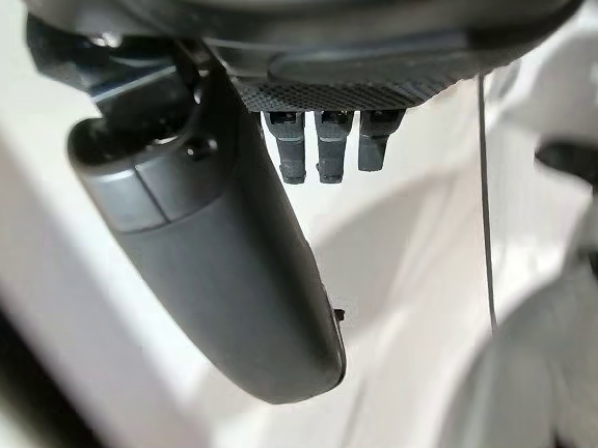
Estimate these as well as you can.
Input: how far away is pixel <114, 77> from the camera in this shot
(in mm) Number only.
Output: 48
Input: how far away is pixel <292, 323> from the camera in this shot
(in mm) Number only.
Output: 74
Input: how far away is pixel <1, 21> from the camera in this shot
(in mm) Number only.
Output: 186
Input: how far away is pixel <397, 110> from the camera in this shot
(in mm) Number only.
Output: 112
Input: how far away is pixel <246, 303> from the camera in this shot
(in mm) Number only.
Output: 66
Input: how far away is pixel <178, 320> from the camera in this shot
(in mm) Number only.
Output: 68
